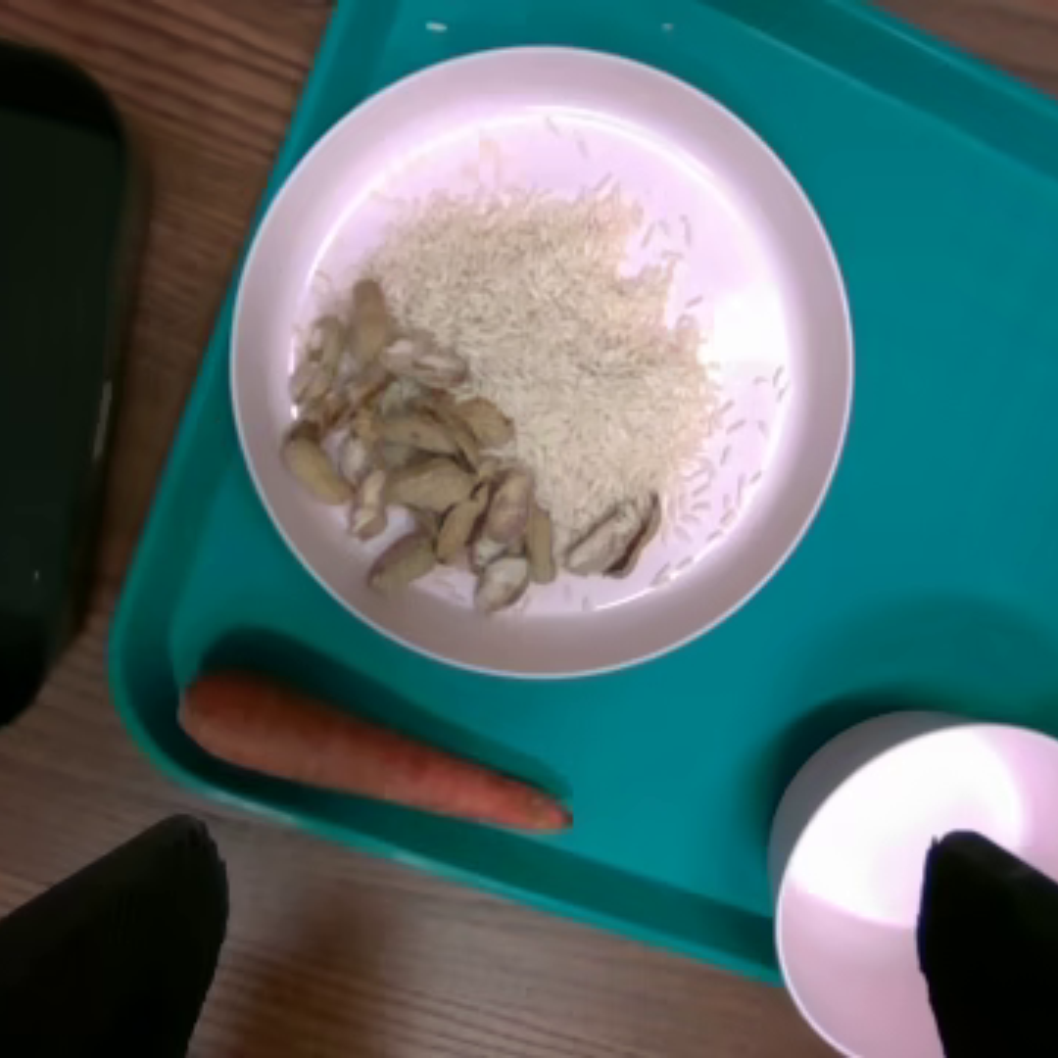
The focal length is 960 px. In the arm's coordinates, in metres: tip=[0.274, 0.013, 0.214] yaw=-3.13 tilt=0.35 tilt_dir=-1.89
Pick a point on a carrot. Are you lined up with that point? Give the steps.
Carrot: pixel (263, 724)
Spot straight below the gripper: (493, 555)
Error right in the picture ≈ -0.069 m
Error up in the picture ≈ -0.049 m
Picture right, in the arm's axes = (cos(yaw), sin(yaw)) = (cos(-3.13), sin(-3.13)) = (-1.000, -0.012)
Picture up, in the arm's axes = (-sin(yaw), cos(yaw)) = (0.012, -1.000)
Move = error right * picture right + error up * picture up = -0.069 * (-1.000, -0.012) + (-0.049) * (0.012, -1.000) = (0.068, 0.050) m
New position = tip + move = (0.274, 0.013) + (0.068, 0.050) = (0.342, 0.063) m
Length of the move = sqrt(0.068^2 + 0.050^2) = 0.084 m
Lined up (within 0.02 m)? 0.084 >= 0.02, so no
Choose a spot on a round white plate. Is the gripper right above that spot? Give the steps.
Round white plate: pixel (556, 119)
Spot straight below the gripper: (493, 555)
Error right in the picture ≈ 0.020 m
Error up in the picture ≈ 0.133 m
Picture right, in the arm's axes = (cos(yaw), sin(yaw)) = (cos(-3.13), sin(-3.13)) = (-1.000, -0.012)
Picture up, in the arm's axes = (-sin(yaw), cos(yaw)) = (0.012, -1.000)
Move = error right * picture right + error up * picture up = 0.020 * (-1.000, -0.012) + 0.133 * (0.012, -1.000) = (-0.018, -0.133) m
New position = tip + move = (0.274, 0.013) + (-0.018, -0.133) = (0.256, -0.120) m
Length of the move = sqrt((-0.018)^2 + (-0.133)^2) = 0.134 m
Lined up (within 0.02 m)? 0.134 >= 0.02, so no
